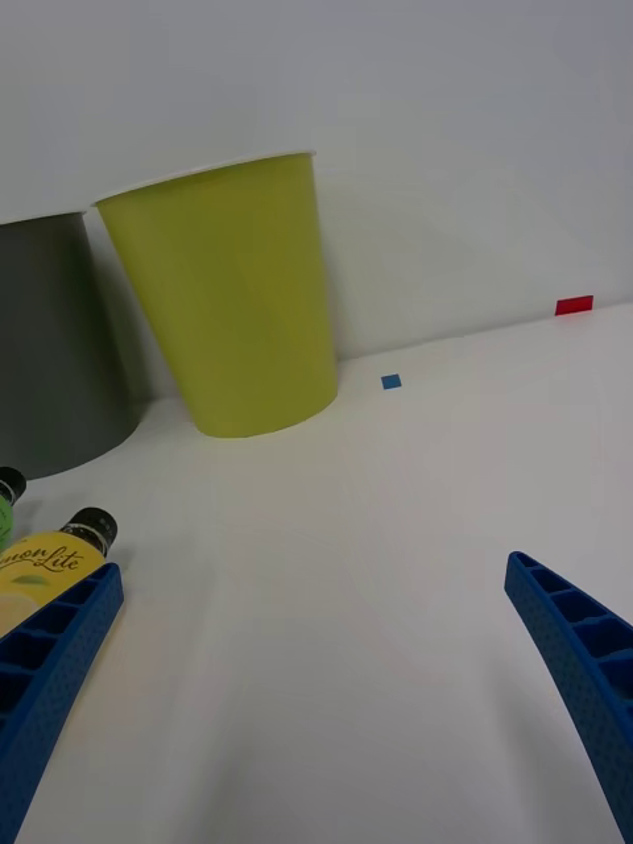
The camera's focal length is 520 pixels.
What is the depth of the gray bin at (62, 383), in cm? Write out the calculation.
Physical size ≈ 24.3 cm
Edge pixels: (68, 214), (68, 468)
Size in pixels = 468 - 214 = 254 px
Distance = focal length × physical size / size in pixels = 520 × 24.3 / 254 = 49.7 cm
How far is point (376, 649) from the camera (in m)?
0.241
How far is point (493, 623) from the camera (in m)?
0.241
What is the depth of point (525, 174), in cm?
55.6
